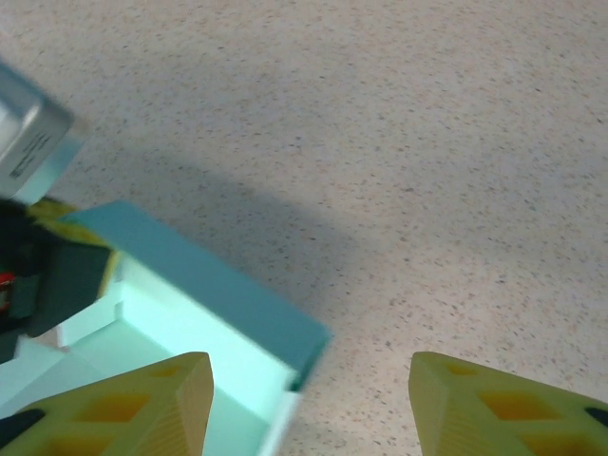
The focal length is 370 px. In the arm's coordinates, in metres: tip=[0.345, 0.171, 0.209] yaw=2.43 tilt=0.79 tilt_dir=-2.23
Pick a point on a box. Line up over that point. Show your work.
Box: pixel (180, 315)
Where the gripper would land: (324, 363)
Gap right in the image ≈ -0.093 m
Gap up in the image ≈ 0.031 m
Image right, in the arm's axes = (cos(yaw), sin(yaw)) = (cos(2.43), sin(2.43)) = (-0.757, 0.653)
Image up, in the arm's axes = (-sin(yaw), cos(yaw)) = (-0.653, -0.757)
Move = gap right × image right + gap up × image up = -0.093 × (-0.757, 0.653) + 0.031 × (-0.653, -0.757) = (0.050, -0.084) m
New position = tip + move = (0.345, 0.171) + (0.050, -0.084) = (0.395, 0.087) m
Length of the move = √(0.050² + (-0.084)²) = 0.098 m
Already lined up (within 0.02 m)? 0.098 ≥ 0.02, so no
